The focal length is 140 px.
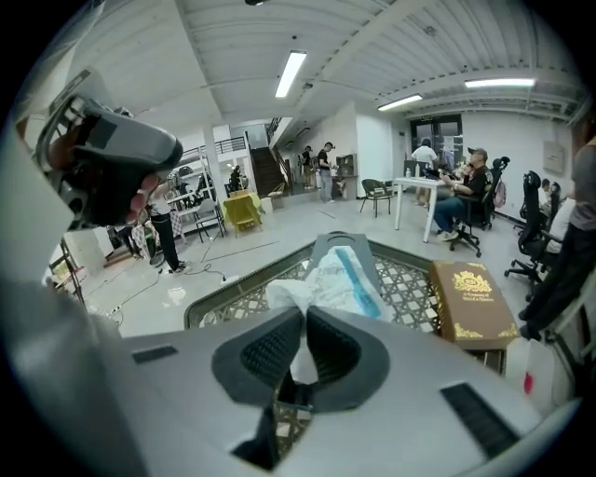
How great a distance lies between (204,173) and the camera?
2699 mm

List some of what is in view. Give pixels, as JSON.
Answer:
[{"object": "wad", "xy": [329, 278]}]

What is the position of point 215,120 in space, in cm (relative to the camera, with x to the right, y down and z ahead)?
(-229.9, -305.3, 268.8)

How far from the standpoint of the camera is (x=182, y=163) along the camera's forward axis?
2685 millimetres

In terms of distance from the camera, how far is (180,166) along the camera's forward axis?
9.083 feet

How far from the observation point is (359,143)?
3203mm

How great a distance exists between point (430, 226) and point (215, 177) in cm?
463.3

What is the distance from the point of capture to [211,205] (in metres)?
2.580

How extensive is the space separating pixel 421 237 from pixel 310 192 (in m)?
3.453

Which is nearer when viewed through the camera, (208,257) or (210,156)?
(208,257)

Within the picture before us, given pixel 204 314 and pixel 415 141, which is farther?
pixel 415 141

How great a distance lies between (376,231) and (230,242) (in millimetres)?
2417

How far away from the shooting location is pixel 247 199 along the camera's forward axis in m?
2.345

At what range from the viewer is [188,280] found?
139.5 cm

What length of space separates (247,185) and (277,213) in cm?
184.8

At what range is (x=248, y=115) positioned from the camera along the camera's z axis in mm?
2994

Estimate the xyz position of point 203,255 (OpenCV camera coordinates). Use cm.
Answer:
(-158.6, 29.6, 194.7)

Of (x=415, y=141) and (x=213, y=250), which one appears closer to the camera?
(x=213, y=250)
